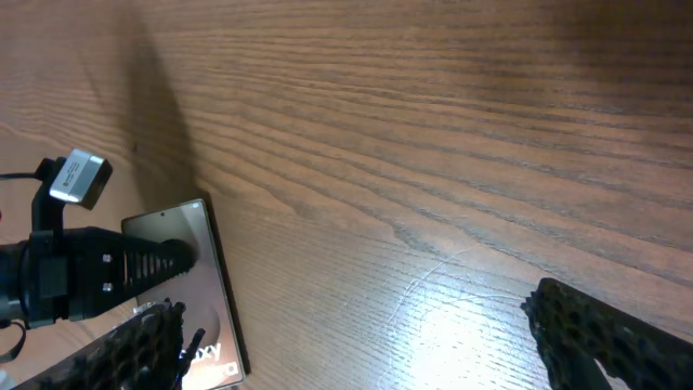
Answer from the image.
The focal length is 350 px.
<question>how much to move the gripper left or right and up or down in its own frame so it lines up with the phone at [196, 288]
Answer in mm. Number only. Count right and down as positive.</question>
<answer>-133, 137</answer>
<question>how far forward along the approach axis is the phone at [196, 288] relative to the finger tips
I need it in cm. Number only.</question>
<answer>17.7</answer>
